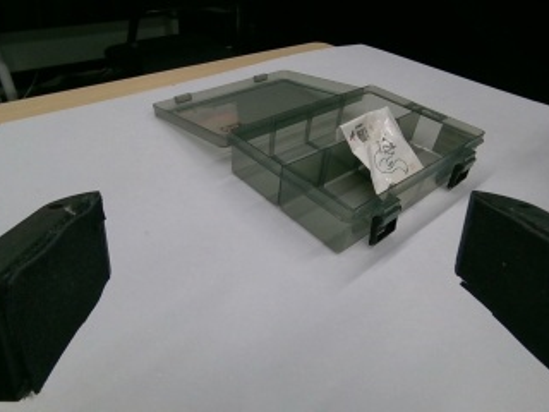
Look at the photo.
- Can you tell how far the point at [530, 325] is from the camera? (in cm)
= 8
- State how much farther from the camera the point at [493, 278] is than the point at [28, 380]. (in cm)
= 2
- How far away does the point at [24, 294] sit from the point where this was shot? (in cm)
= 6
- Compute the norm of the vector from the point at [493, 278] to the point at [530, 325]. (in cm)
= 1
- Which one is farther, camera-wise: the point at [172, 194] or the point at [105, 91]?
= point at [105, 91]
- What depth does the camera see the point at [397, 263] at? (in cm)
= 26
- Determine the distance from the point at [172, 194] to the point at [105, 91]. (in cm)
= 25
